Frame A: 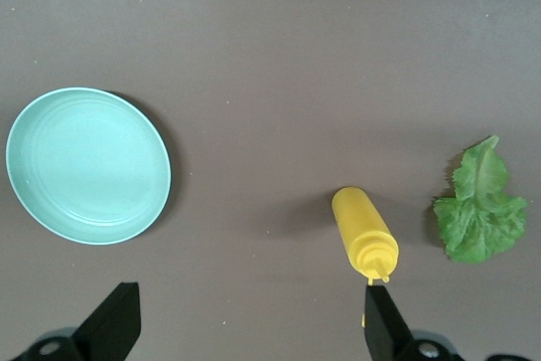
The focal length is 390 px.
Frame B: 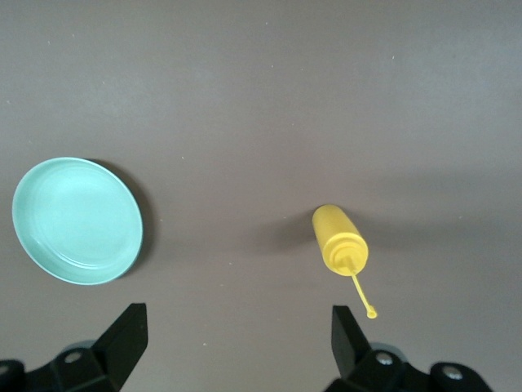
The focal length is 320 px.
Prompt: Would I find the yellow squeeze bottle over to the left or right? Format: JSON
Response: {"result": "right"}

